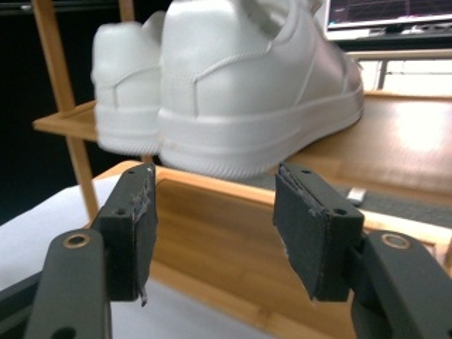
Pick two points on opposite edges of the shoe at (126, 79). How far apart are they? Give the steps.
True size ≈ 9.8 cm
Endpoints: (123, 153), (129, 23)
Size in pixels = √((129 - 123)² + (153 - 23)²) = 130 px
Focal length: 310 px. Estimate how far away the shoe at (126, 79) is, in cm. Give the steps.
Depth = focal length · true size / size in pixels = 310 · 9.8 / 130 = 23.4 cm
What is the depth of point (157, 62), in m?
0.224
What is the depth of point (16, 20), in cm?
103.8
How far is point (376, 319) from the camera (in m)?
0.065
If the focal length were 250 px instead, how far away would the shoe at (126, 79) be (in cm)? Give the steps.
Depth = focal length · true size / size in pixels = 250 · 9.8 / 130 = 18.8 cm
